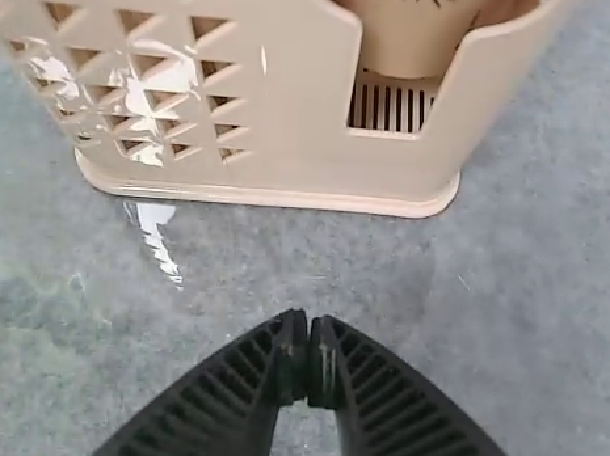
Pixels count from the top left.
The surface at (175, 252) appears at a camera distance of 22.1cm.
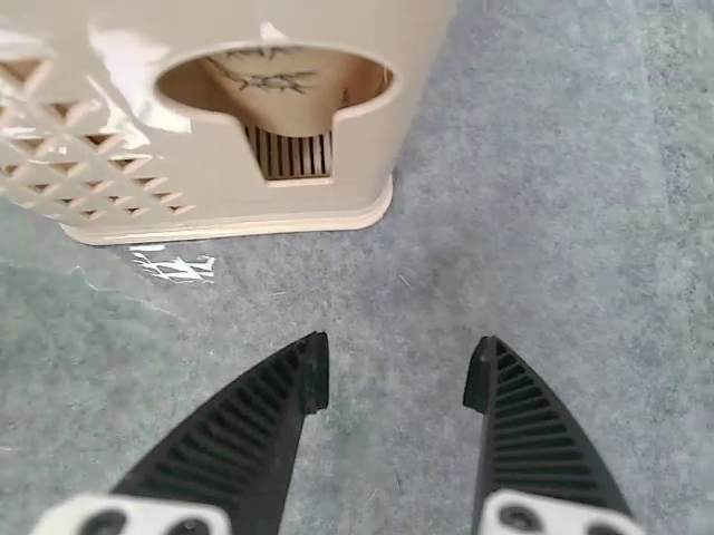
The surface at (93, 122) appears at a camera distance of 11.5cm.
